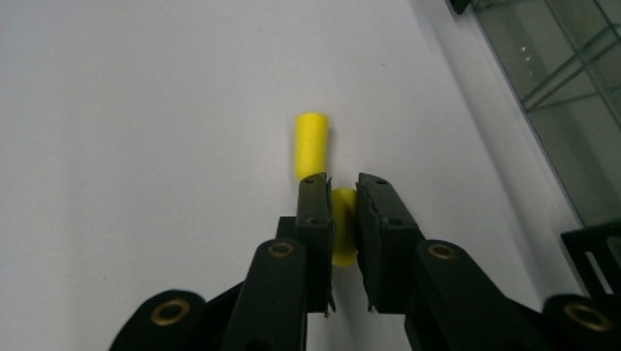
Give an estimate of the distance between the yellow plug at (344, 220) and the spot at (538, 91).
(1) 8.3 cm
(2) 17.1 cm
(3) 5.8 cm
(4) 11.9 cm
1
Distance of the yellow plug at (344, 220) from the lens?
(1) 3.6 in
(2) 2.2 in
1
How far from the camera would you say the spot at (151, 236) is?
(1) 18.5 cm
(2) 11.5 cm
2
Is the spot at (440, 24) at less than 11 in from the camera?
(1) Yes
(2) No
1
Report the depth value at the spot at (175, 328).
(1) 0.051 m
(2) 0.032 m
1
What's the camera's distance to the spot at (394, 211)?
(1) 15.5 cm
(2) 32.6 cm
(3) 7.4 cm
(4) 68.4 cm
3
